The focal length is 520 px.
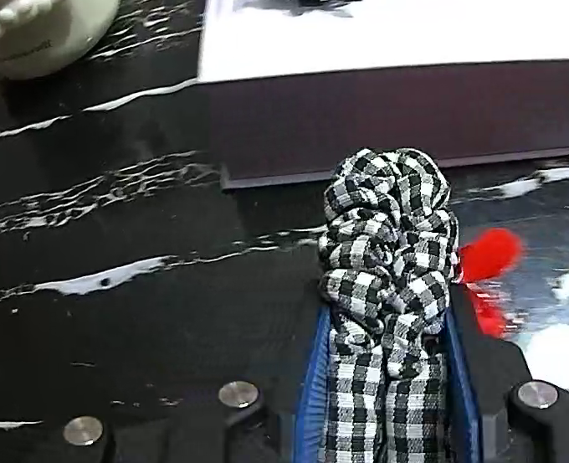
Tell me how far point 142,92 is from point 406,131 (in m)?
0.137

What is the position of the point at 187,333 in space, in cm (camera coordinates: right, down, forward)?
(-3.6, 3.7, 18.3)

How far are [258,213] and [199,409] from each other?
5.01 inches

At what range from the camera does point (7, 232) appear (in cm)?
21.3

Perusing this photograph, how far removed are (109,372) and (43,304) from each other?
0.043 m

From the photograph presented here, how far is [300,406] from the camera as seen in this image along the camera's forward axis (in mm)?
83

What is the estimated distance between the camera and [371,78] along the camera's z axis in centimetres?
16.1

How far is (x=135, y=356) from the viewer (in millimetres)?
180

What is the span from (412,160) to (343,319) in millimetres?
45

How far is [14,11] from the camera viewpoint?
0.194 m

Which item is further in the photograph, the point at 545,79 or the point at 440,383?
the point at 545,79

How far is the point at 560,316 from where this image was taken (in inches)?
6.59

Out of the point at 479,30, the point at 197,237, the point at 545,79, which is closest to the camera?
the point at 545,79

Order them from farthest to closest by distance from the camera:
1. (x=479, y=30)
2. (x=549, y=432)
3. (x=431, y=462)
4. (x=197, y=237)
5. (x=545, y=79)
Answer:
(x=479, y=30)
(x=197, y=237)
(x=545, y=79)
(x=431, y=462)
(x=549, y=432)

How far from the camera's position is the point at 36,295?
19.6 cm

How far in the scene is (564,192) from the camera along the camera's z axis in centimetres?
19.2

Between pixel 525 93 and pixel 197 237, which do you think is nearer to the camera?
pixel 525 93

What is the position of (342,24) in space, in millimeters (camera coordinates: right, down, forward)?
(28, -107, 251)

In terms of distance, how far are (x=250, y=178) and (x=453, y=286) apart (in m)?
0.114

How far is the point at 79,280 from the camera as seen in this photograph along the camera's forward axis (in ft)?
0.650

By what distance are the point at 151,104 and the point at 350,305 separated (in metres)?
0.176

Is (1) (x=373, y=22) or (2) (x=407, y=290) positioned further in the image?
(1) (x=373, y=22)

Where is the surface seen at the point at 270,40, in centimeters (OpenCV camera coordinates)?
(-0.9, -9.6, 24.9)
